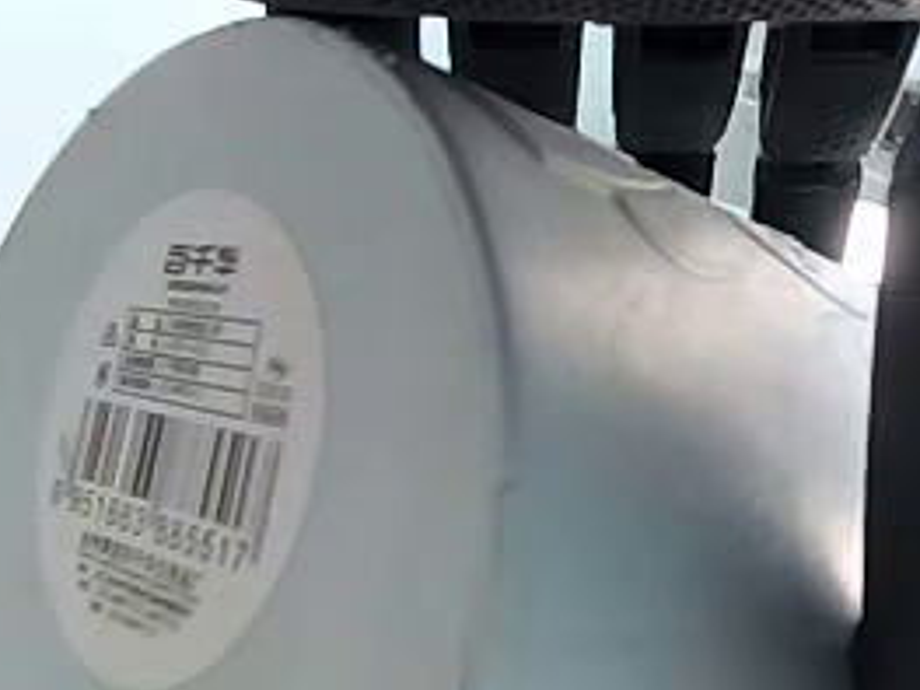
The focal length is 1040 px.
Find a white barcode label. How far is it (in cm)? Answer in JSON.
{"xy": [183, 429], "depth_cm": 6.9}
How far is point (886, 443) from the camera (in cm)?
6.1
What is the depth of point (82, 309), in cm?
8.0
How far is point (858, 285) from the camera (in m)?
0.10
